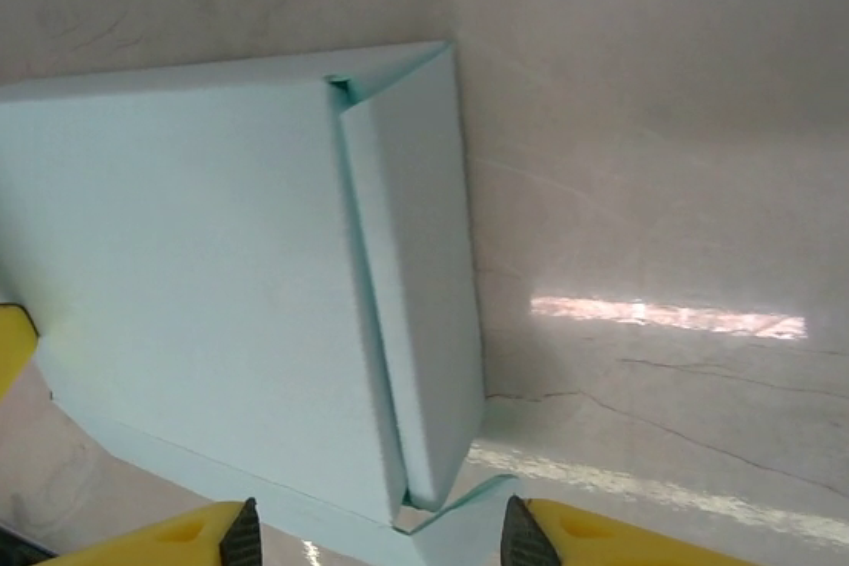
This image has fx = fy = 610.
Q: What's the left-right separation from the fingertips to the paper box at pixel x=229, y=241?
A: 31 mm to the left to line up with the paper box at pixel x=229, y=241.
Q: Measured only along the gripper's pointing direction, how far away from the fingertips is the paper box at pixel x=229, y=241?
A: Estimated 52 mm.
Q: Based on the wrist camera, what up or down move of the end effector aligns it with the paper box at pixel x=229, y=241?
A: Nudge it 28 mm up.
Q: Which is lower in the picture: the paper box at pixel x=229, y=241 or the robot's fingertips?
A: In the picture, the robot's fingertips appear lower than the paper box at pixel x=229, y=241.
